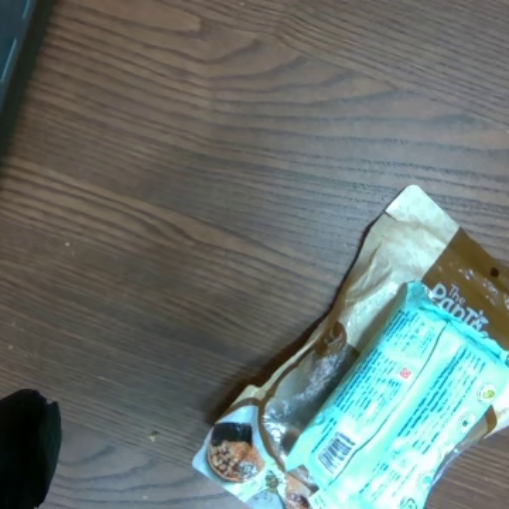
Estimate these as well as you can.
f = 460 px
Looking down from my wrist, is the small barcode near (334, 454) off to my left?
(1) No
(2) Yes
1
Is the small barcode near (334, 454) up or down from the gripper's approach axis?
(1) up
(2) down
2
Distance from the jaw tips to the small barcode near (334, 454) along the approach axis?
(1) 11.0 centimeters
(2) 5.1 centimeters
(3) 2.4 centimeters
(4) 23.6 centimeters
1
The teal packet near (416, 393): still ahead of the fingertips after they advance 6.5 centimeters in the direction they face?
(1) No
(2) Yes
2
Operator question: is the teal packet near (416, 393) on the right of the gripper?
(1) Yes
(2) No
1
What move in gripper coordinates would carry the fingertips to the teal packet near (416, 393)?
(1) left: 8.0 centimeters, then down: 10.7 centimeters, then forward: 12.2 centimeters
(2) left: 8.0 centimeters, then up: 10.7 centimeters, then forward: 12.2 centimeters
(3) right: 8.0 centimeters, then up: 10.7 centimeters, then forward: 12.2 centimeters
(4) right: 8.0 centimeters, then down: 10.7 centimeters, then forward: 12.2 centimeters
4
